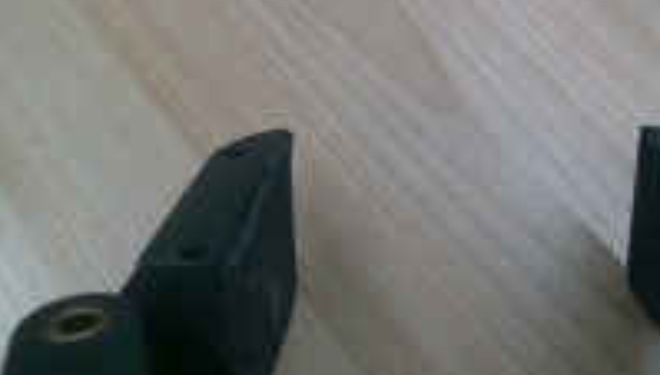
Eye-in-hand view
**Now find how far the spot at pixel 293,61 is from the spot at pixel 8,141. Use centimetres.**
About 4.8cm.

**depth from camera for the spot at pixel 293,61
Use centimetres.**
I'd say 12.5cm.

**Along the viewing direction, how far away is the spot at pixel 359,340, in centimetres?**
10.5cm.

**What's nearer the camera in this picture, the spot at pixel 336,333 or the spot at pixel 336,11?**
The spot at pixel 336,333 is closest.

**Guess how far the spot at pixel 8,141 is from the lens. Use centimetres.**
12.3cm.

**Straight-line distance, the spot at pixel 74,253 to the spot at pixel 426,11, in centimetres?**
approx 7.1cm

